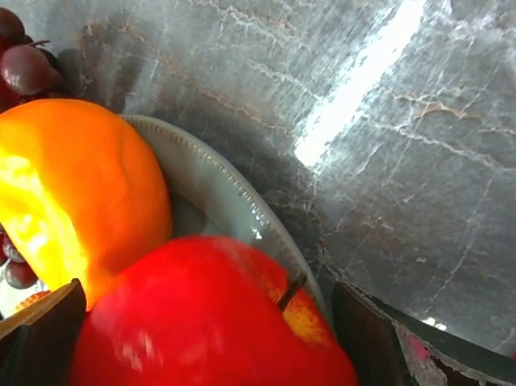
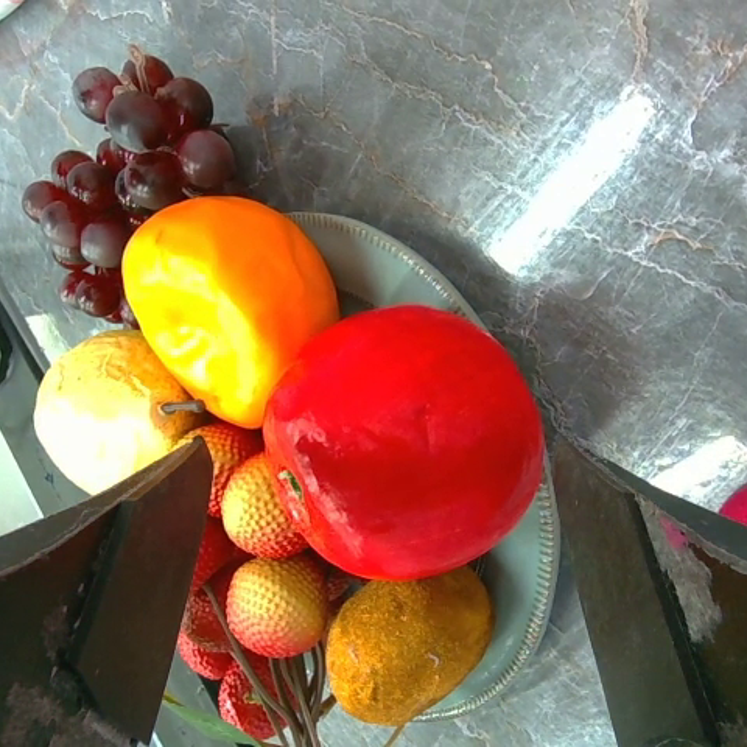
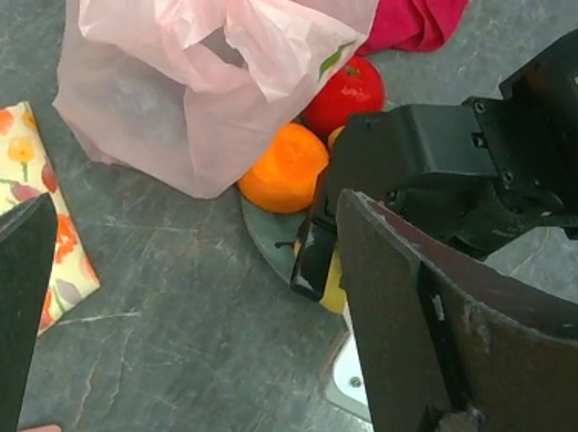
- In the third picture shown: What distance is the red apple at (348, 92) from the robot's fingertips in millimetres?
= 405
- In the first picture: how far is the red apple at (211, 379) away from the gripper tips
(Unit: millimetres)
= 54
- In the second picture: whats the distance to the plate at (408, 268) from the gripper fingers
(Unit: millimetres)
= 81
